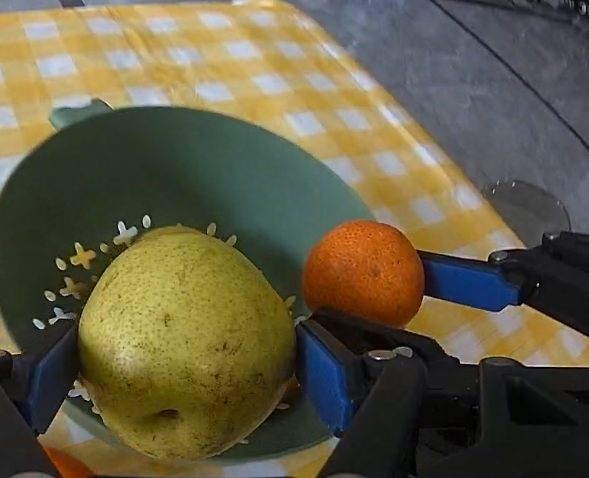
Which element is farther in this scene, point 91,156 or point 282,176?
point 282,176

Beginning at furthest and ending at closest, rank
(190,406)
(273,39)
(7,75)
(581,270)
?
(273,39) → (7,75) → (581,270) → (190,406)

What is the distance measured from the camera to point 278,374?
13.0 cm

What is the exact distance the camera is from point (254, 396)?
0.124 metres

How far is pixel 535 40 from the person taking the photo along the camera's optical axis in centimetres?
254.9

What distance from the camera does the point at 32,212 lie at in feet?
0.780

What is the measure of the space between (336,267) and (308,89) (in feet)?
1.131

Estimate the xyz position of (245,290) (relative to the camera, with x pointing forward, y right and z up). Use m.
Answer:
(0.130, -0.012, -0.013)

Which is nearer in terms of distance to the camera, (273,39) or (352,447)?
(352,447)

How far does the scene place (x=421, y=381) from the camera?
98 mm

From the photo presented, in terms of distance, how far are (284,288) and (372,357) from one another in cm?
22.2

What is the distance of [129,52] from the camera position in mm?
442

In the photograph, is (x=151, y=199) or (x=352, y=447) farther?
(x=151, y=199)

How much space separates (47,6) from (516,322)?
4.122 feet

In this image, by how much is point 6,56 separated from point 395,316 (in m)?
0.376

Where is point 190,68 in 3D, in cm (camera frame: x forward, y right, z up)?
(45.8, -9.0, 15.2)

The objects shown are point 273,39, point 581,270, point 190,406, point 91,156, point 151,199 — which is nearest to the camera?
point 190,406

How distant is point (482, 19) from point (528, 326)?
2372mm

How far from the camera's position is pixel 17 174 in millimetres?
220

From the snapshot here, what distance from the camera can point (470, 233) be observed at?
0.459 m

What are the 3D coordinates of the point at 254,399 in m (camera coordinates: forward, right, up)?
(0.124, -0.009, -0.038)

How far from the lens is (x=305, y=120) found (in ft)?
1.532

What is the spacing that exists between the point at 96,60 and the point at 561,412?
438mm
